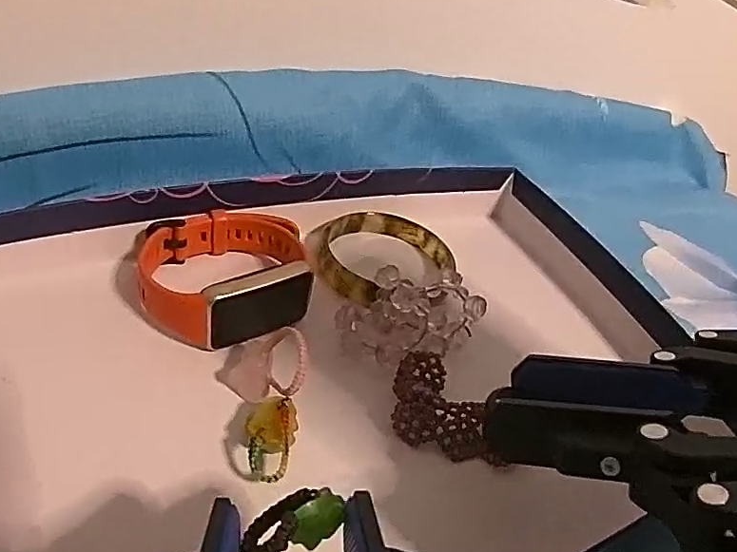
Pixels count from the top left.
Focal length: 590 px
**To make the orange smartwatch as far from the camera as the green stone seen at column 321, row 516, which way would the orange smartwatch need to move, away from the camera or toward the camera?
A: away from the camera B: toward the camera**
B

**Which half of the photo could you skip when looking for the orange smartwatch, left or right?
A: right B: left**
A

